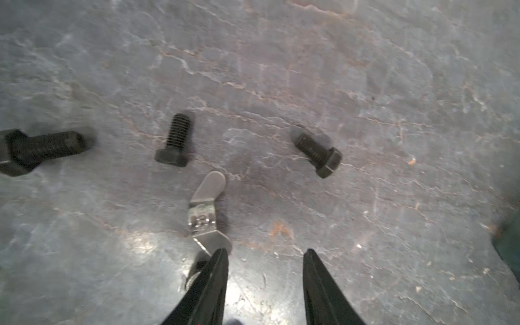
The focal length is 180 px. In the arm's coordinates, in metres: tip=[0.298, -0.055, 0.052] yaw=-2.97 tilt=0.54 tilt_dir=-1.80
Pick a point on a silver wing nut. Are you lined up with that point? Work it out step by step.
Silver wing nut: pixel (206, 210)
Where the gripper would land: (248, 230)
Gap right in the image ≈ -0.029 m
Gap up in the image ≈ 0.018 m
Image right, in the arm's axes = (cos(yaw), sin(yaw)) = (cos(-2.97), sin(-2.97)) = (-0.985, -0.171)
Image up, in the arm's axes = (-sin(yaw), cos(yaw)) = (0.171, -0.985)
Move = gap right × image right + gap up × image up = -0.029 × (-0.985, -0.171) + 0.018 × (0.171, -0.985) = (0.032, -0.013) m
New position = tip + move = (0.298, -0.055) + (0.032, -0.013) = (0.330, -0.068) m
Length of the move = √(0.032² + (-0.013)²) = 0.035 m
Lined up (within 0.02 m)? 0.035 ≥ 0.02, so no
